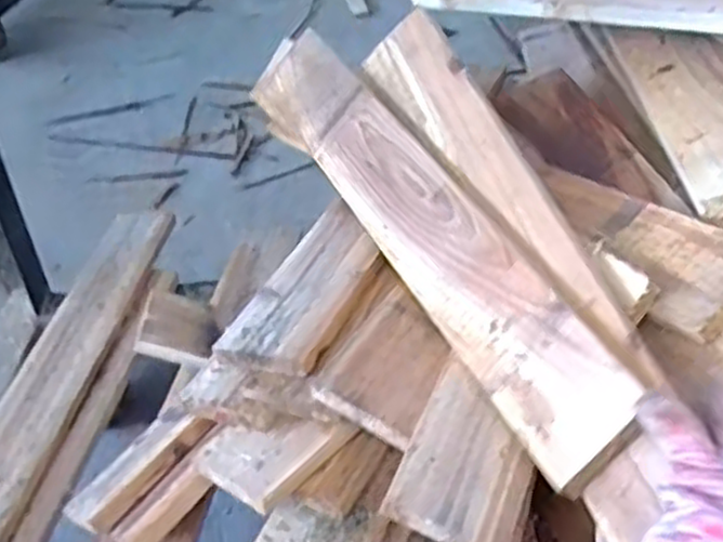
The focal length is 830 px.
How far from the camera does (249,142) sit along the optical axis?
1632mm

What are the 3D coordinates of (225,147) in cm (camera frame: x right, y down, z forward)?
(-27.4, -24.9, 166.6)

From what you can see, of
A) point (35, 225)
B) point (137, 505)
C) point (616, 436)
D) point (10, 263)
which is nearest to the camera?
point (616, 436)

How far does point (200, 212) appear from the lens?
1.445 m

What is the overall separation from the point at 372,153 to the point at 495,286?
0.564 ft

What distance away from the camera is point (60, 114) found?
1877 mm

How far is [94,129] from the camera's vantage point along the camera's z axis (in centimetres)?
180.3

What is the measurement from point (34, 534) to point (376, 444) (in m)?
0.307

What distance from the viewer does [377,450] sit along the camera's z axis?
1.838 ft

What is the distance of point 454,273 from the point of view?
54.8 centimetres

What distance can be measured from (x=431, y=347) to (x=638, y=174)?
0.678 feet

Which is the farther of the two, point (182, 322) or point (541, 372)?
point (182, 322)

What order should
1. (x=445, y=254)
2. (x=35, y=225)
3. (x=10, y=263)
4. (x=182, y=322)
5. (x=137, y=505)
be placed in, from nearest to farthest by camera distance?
(x=445, y=254)
(x=137, y=505)
(x=182, y=322)
(x=10, y=263)
(x=35, y=225)

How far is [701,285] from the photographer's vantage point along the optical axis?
0.489 meters

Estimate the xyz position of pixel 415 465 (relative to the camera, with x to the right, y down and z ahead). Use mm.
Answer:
(31, 111, 472)

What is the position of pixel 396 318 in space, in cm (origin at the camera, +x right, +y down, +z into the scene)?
(2.5, 3.3, 57.6)

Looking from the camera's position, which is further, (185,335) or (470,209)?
(185,335)

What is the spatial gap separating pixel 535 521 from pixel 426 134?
0.942ft

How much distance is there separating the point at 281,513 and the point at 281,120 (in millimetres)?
365

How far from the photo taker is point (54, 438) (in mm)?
733

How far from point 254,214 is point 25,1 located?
4.292 ft

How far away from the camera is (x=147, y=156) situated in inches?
63.77

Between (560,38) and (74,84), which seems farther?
(74,84)
